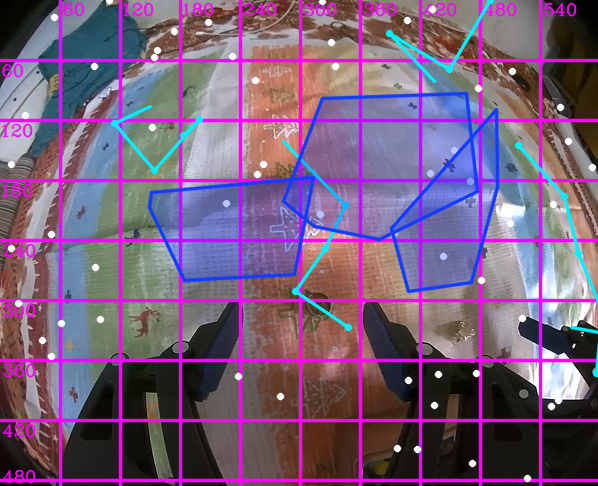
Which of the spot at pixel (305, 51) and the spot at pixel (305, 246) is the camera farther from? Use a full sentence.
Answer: Checking the spot at pixel (305, 51) against the spot at pixel (305, 246), the farther from the camera turns out to be the spot at pixel (305, 51).
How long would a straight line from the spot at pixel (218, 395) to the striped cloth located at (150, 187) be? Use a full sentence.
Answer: The estimated distance from the striped cloth located at (150, 187) to the spot at pixel (218, 395) is 204 millimeters.
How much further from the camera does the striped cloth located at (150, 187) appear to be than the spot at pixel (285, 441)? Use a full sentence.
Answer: The range offset of the striped cloth located at (150, 187) beyond the spot at pixel (285, 441) is 71 millimeters.
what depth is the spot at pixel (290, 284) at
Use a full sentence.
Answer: The z-distance from the camera to the spot at pixel (290, 284) is 171 millimeters.
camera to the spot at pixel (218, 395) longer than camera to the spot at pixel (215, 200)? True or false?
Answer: False
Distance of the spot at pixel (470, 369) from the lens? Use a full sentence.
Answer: The spot at pixel (470, 369) sits 62 millimeters from the camera.
